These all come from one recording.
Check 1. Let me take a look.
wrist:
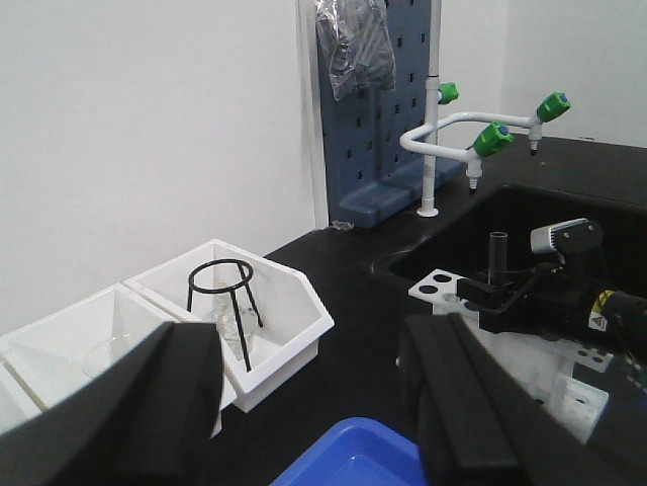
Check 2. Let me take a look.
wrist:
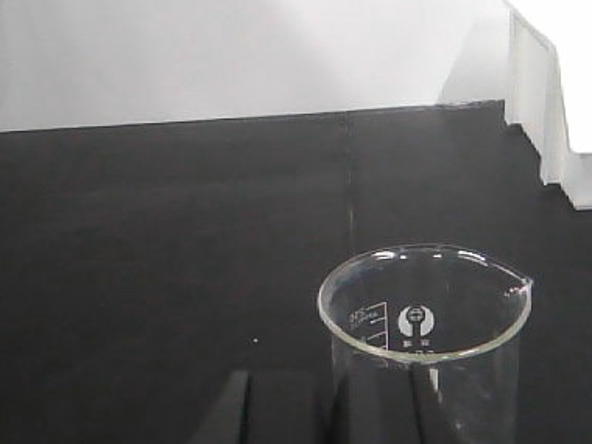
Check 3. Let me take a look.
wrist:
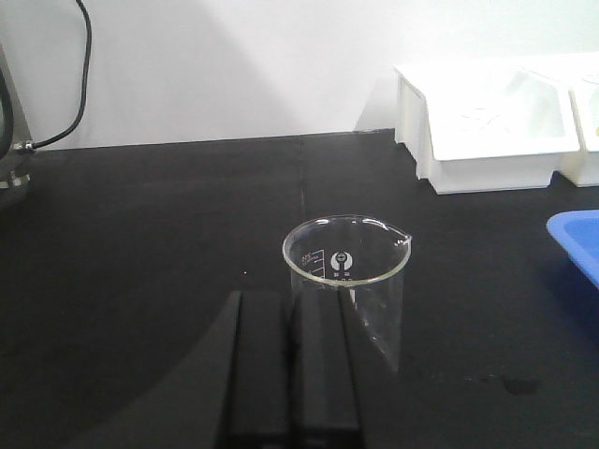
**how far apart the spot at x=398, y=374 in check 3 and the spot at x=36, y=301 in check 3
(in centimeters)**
The distance is about 32.0 cm.

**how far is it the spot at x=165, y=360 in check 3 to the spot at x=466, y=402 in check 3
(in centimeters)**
Looks like 20.9 cm.

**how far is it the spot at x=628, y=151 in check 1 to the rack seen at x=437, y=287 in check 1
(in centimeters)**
Somewhere around 101.6 cm.

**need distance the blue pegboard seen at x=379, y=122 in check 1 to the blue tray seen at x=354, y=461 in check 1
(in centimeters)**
Around 72.9 cm.

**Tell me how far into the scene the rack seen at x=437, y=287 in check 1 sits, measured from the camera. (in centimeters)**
It's 63.4 cm away.

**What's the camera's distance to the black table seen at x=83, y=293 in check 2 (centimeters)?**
Maybe 50.2 cm.

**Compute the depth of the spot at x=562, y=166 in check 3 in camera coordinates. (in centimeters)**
Its depth is about 56.3 cm.

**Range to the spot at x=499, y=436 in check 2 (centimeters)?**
Depth: 29.4 cm.

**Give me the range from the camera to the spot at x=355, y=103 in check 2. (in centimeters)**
Approximately 78.9 cm.

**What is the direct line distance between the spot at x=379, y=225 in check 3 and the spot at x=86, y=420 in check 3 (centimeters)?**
It comes to 22.8 cm.

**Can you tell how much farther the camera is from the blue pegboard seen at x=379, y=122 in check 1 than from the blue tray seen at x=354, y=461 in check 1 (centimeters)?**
I'd say 55.6 cm.

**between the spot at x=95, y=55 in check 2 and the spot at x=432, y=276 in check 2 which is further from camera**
I think the spot at x=95, y=55 in check 2.

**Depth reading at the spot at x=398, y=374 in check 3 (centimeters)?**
Approximately 31.9 cm.

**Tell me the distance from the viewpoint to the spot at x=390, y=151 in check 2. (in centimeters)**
67.4 cm or so.

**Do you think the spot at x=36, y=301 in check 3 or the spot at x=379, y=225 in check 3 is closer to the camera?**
The spot at x=379, y=225 in check 3 sits closer.

